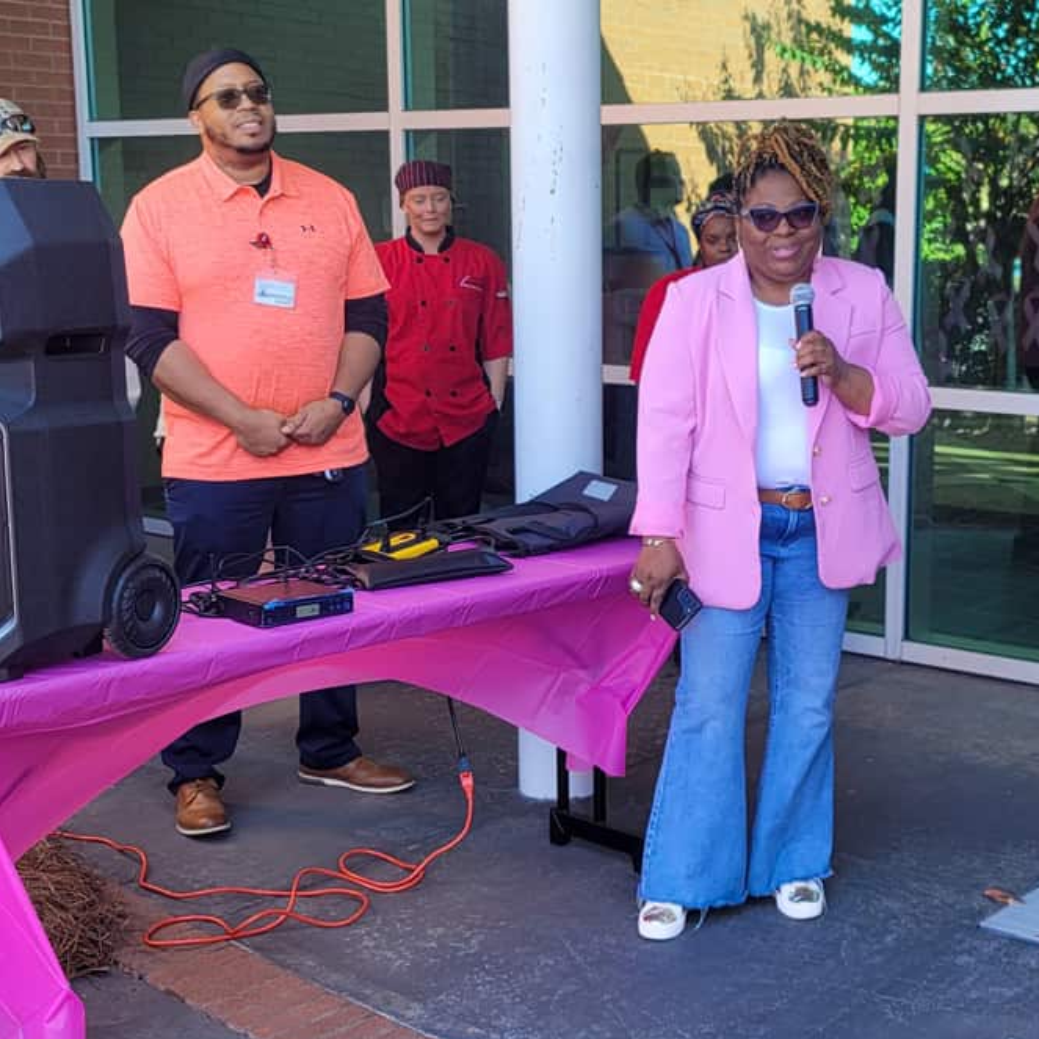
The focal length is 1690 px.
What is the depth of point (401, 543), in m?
3.826
